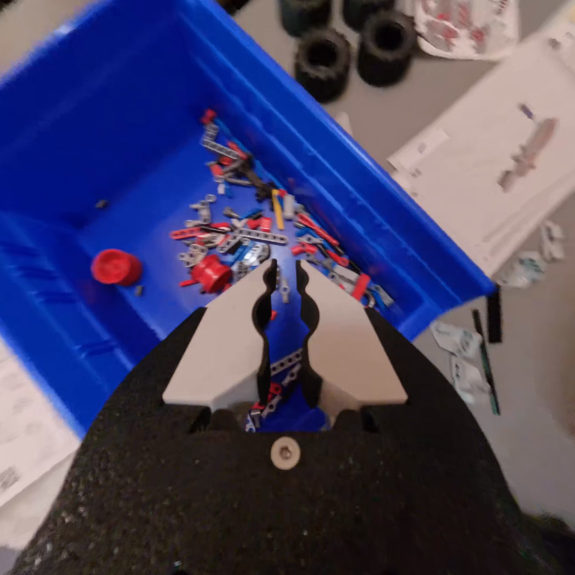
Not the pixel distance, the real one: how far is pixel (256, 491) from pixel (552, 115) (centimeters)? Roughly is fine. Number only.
36
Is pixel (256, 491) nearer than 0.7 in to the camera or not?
No.
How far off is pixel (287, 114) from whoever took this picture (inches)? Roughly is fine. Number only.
6
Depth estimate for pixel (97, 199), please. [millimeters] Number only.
230
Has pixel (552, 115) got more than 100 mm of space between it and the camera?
Yes.
